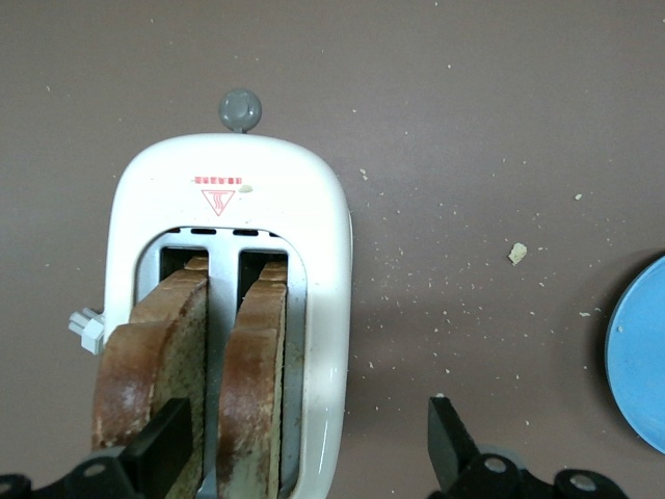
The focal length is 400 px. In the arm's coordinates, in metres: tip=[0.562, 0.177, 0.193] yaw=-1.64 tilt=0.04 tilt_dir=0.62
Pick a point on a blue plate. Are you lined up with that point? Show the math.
Blue plate: pixel (636, 335)
Going straight down, the gripper lands at: (318, 370)
Gap right in the image ≈ 0.274 m
Gap up in the image ≈ -0.026 m (measured parallel to the ground, though from here the point appears above the landing spot)
Image right, in the arm's axes = (cos(yaw), sin(yaw)) = (cos(-1.64), sin(-1.64)) = (-0.069, -0.998)
Image up, in the arm's axes = (-sin(yaw), cos(yaw)) = (0.998, -0.069)
Move = gap right * image right + gap up * image up = 0.274 * (-0.069, -0.998) + (-0.026) * (0.998, -0.069) = (-0.045, -0.272) m
Target = tip + move = (0.562, 0.177) + (-0.045, -0.272) = (0.517, -0.095) m
Distance to move = sqrt((-0.045)^2 + (-0.272)^2) = 0.276 m
Lined up (within 0.02 m)? 0.276 >= 0.02, so no
